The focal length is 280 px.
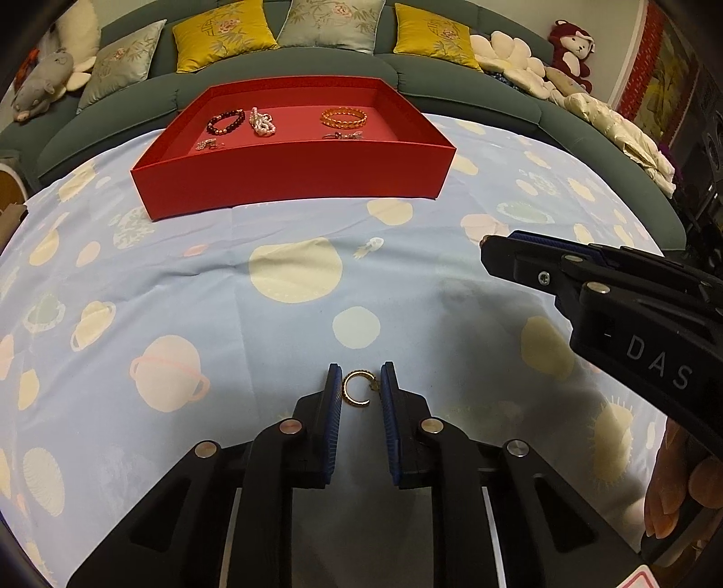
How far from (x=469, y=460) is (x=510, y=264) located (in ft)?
0.251

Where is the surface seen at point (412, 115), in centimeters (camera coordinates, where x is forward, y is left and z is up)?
(22.9, -4.9, 18.7)

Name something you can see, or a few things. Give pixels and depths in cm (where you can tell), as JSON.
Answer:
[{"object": "blue spotted cloth", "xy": [180, 281], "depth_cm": 14.2}, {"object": "red tray", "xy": [293, 181], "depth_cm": 17.8}, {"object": "thin gold open hoop", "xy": [344, 391]}]

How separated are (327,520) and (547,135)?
52.44 inches

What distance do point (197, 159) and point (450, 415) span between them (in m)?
0.211

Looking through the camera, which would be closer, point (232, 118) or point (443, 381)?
point (443, 381)

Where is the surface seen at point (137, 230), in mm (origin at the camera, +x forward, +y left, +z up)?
(163, 179, 58)

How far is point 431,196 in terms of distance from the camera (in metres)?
0.213

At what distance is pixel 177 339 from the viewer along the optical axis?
0.124m

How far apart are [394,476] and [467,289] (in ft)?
0.412

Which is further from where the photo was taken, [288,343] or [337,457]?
[288,343]

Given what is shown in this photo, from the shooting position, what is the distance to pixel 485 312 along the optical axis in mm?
158

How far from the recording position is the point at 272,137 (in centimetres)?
25.3

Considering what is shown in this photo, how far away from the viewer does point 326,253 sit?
164 millimetres

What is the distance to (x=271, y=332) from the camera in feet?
0.443

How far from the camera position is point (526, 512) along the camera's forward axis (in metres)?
0.043

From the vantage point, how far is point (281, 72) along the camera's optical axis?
0.587m

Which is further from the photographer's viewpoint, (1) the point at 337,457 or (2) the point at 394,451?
(1) the point at 337,457
